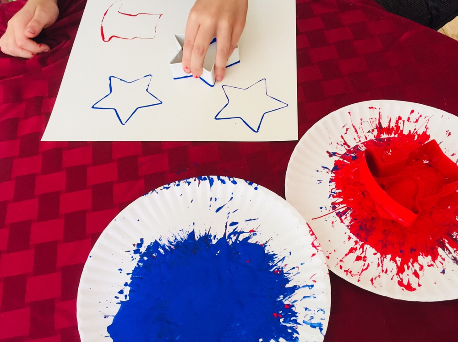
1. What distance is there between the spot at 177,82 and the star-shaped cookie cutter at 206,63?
Best guess: 4.2 cm.
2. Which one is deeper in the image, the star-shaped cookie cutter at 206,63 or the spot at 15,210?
Probably the star-shaped cookie cutter at 206,63.
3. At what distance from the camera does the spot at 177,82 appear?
48.3 cm or so.
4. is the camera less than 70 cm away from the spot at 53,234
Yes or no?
Yes.
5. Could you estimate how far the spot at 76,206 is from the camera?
Maybe 42.6 cm.
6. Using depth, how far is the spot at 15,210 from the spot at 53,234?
roughly 5.1 cm
